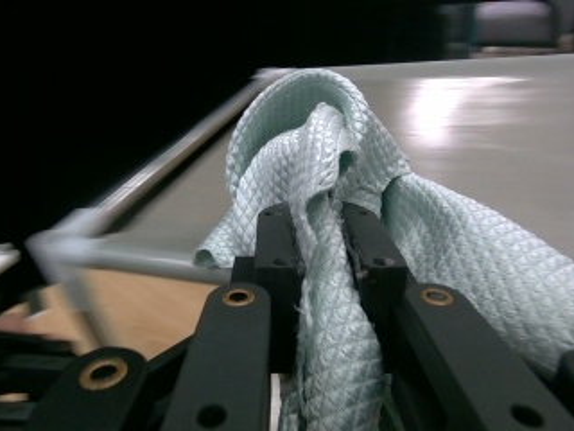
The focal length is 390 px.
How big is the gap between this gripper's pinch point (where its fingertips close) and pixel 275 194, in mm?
18

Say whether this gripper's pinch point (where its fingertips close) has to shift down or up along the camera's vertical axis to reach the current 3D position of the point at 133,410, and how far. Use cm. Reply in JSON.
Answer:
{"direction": "down", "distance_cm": 2.0}

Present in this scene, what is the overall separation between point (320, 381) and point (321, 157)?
4.9 cm

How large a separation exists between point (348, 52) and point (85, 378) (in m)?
1.52

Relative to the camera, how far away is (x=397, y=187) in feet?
0.36

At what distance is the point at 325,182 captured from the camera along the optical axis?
0.293 ft

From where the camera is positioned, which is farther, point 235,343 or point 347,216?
point 347,216

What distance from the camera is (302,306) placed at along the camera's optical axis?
0.257ft

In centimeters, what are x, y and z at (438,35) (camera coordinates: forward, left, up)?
(142.2, -55.3, 65.9)

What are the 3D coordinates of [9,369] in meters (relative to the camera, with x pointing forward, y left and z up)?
(0.202, 0.146, -0.081)

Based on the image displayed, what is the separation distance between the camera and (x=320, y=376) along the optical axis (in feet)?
0.24

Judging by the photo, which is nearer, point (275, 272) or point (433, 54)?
point (275, 272)

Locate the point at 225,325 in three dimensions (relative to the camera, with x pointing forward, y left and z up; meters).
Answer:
(0.063, 0.010, -0.018)

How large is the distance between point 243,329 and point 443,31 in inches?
64.06

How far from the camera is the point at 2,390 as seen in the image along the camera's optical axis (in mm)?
201

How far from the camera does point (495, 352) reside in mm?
57

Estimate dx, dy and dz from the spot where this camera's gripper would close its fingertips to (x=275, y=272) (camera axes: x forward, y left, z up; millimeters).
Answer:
(-37, 10, -4)

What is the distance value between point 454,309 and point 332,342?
0.02 meters

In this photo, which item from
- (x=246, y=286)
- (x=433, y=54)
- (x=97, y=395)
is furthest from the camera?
(x=433, y=54)

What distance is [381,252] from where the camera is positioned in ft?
0.26

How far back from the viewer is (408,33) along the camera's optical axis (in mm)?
1403

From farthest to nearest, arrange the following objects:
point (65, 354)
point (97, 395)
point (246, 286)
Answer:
point (65, 354)
point (246, 286)
point (97, 395)

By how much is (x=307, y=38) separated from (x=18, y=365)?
1.39 metres

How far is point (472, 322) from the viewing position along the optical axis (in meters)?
0.06

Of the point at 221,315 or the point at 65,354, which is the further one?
the point at 65,354

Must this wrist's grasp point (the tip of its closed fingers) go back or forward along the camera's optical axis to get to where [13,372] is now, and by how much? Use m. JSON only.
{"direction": "forward", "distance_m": 0.091}

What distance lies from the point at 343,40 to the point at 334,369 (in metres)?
1.49
